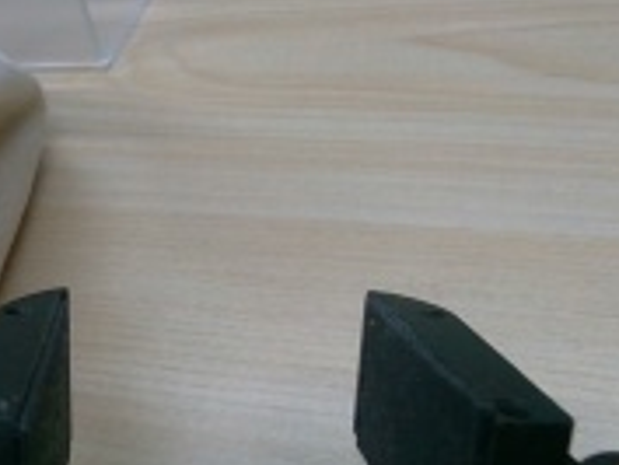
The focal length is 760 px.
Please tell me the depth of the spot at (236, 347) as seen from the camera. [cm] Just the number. 15.1
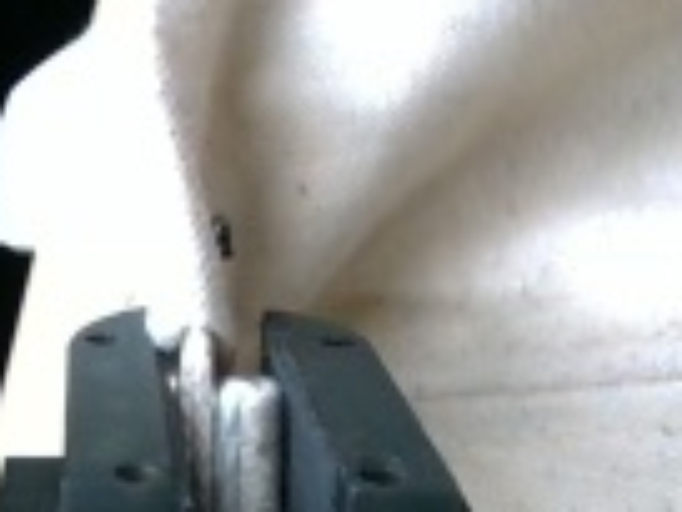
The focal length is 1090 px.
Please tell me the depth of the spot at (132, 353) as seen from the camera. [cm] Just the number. 10.0
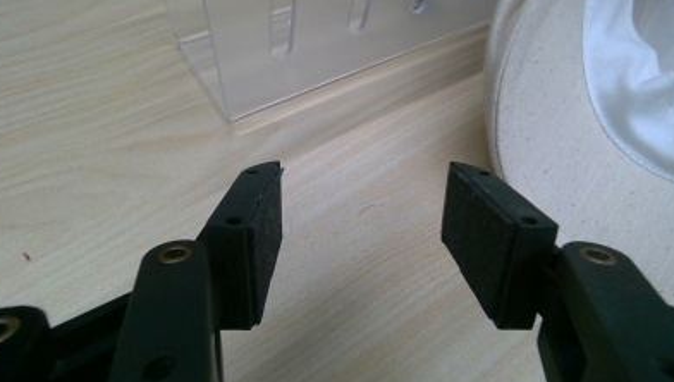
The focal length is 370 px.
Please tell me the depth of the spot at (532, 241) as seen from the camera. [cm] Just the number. 7.5
